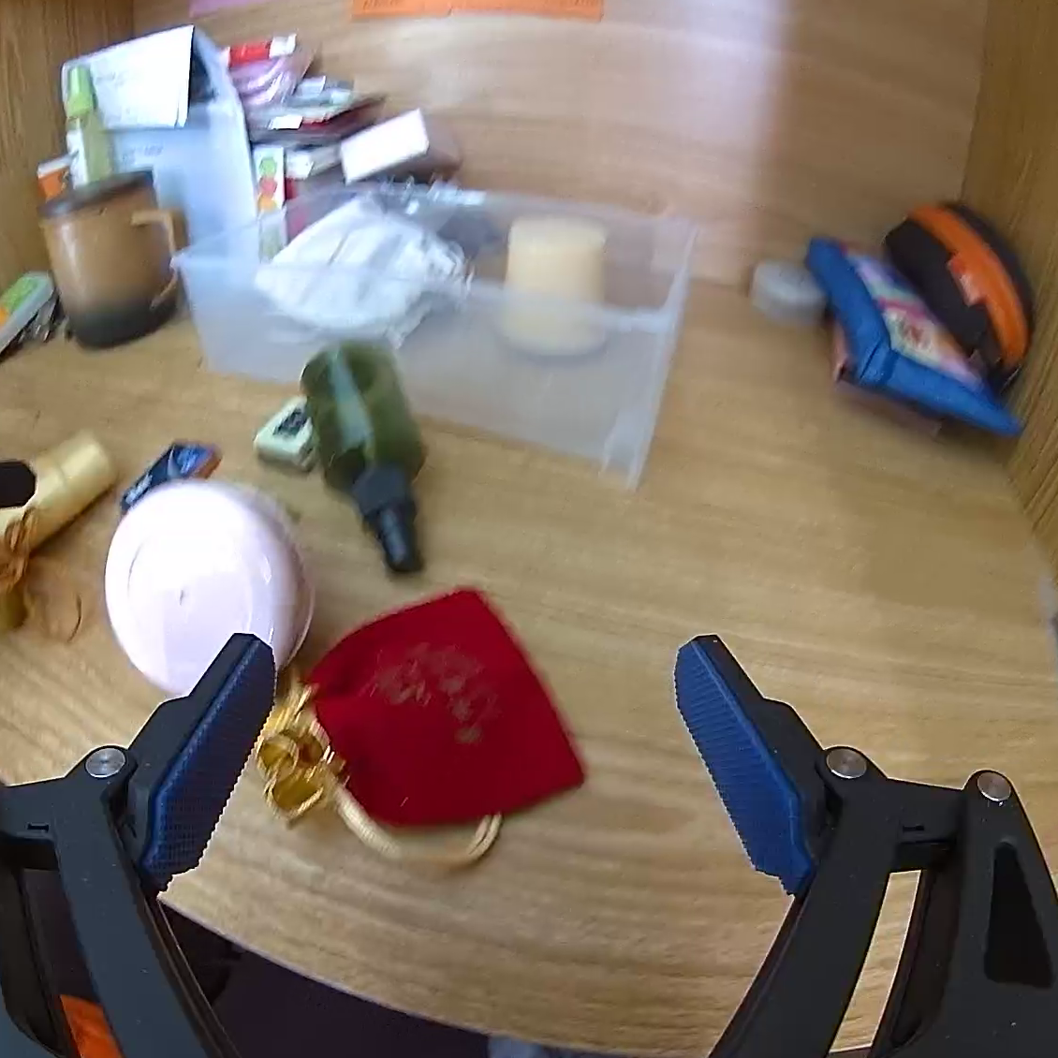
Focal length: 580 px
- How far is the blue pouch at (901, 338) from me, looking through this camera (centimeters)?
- 25.2 centimeters.
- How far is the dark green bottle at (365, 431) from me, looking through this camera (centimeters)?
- 20.9 centimeters.
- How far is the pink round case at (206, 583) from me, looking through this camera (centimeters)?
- 13.8 centimeters.
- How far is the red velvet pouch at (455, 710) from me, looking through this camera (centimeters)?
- 14.6 centimeters.
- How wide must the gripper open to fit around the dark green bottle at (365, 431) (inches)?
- 1.6 inches.
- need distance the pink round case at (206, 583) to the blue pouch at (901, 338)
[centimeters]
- 35.0 centimeters.
